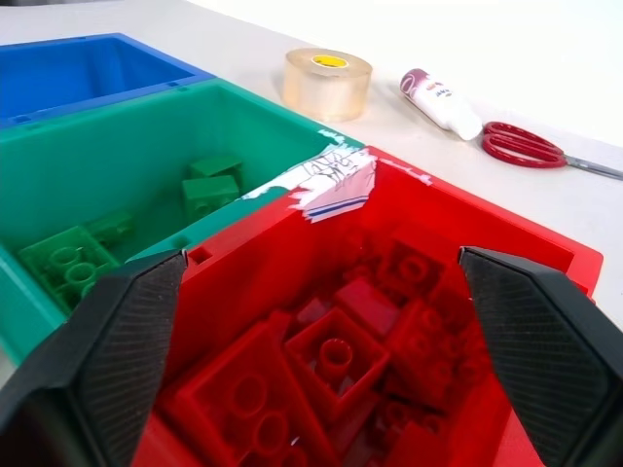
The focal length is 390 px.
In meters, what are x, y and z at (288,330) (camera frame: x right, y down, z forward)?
(-0.008, 0.043, 0.169)

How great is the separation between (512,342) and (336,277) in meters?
0.135

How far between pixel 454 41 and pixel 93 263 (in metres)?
0.544

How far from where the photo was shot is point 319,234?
185mm

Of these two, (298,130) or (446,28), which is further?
(446,28)

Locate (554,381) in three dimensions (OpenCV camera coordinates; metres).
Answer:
(0.043, 0.026, 0.066)

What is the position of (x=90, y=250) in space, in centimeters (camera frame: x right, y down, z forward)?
(-11.5, 1.0, 20.1)

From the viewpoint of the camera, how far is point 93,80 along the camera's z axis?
32.1 cm

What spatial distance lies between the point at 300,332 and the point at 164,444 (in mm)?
68

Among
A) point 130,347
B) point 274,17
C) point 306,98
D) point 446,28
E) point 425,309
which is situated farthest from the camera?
point 274,17

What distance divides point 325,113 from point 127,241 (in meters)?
0.264

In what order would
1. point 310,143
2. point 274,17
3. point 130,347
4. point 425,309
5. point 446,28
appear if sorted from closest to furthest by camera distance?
point 130,347
point 425,309
point 310,143
point 446,28
point 274,17

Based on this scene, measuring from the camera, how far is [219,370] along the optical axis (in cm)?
14.1

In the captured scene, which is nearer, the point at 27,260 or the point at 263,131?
the point at 27,260

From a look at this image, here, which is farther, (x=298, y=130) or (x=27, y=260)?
(x=298, y=130)

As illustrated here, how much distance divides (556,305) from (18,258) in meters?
0.218

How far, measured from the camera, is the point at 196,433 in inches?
4.94

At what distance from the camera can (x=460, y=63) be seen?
0.544 meters

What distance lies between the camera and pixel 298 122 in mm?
229

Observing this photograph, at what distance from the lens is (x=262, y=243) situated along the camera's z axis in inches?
5.95

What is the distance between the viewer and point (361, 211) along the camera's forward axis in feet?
0.690

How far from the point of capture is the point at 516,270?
0.078 m
